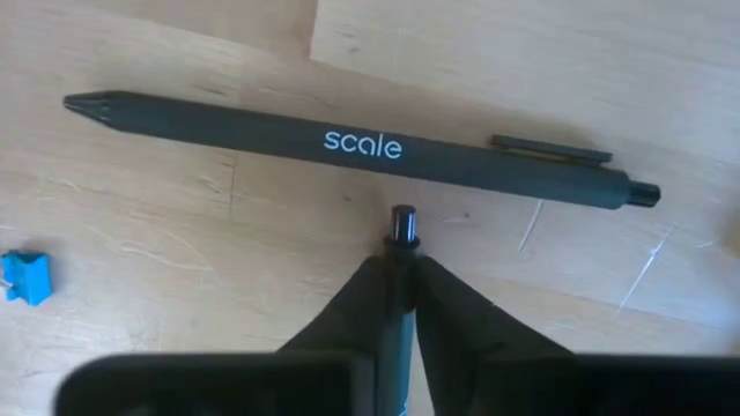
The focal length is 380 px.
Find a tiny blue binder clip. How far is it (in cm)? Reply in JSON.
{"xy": [27, 276], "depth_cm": 10.5}
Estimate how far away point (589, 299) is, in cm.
11.0
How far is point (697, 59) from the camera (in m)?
0.086
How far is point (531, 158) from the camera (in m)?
0.091
